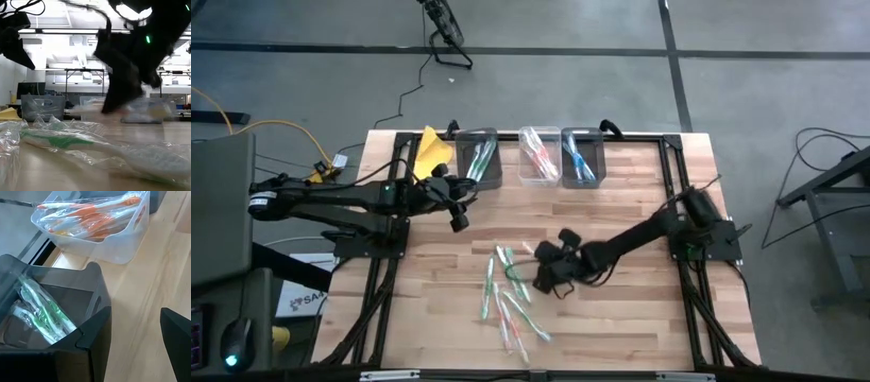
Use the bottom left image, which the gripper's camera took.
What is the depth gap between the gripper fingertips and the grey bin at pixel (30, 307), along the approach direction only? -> about 16.2 cm
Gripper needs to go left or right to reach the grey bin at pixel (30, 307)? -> left
